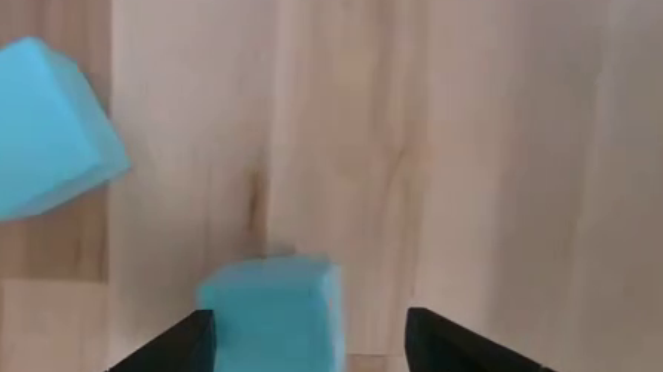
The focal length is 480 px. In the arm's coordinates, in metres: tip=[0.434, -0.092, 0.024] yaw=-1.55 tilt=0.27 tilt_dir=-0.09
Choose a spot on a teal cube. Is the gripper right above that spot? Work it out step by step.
Teal cube: at (270, 334)
Spot straight below the gripper: (316, 326)
Gap right in the image ≈ -0.010 m
Gap up in the image ≈ -0.002 m
Image right, in the arm's axes = (cos(yaw), sin(yaw)) = (cos(-1.55), sin(-1.55)) = (0.021, -1.000)
Image up, in the arm's axes = (-sin(yaw), cos(yaw)) = (1.000, 0.021)
Move = gap right · image right + gap up · image up = -0.010 · (0.021, -1.000) + (-0.002) · (1.000, 0.021) = (-0.002, 0.010) m
New position = tip + move = (0.434, -0.092) + (-0.002, 0.010) = (0.432, -0.082) m
Distance to move = √((-0.002)² + 0.010²) = 0.010 m
Lined up (within 0.02 m)? 0.010 < 0.02, so yes
